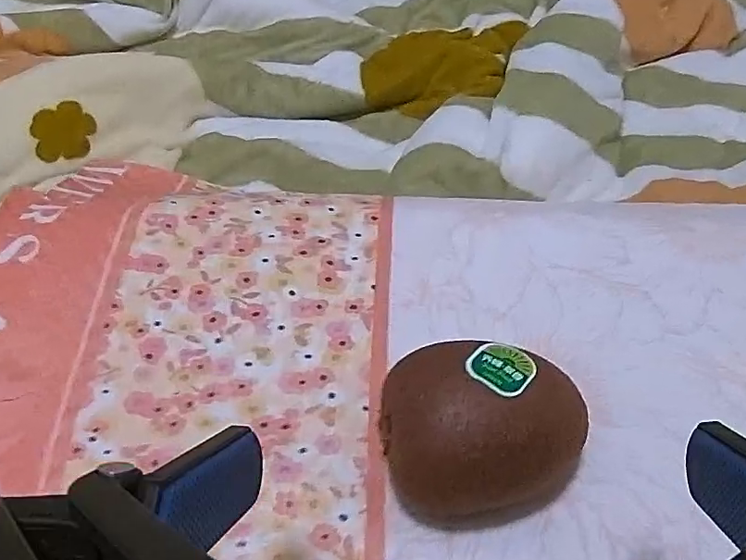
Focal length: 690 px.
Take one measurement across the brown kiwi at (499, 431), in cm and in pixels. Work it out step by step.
Actual size ~ 6.2 cm
Edges: (382, 441), (588, 424)
Apparent size = sqrt((588 - 382)**2 + (441 - 424)**2) = 207 px
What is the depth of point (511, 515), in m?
0.206
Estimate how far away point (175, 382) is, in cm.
22.3
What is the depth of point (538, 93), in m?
0.606
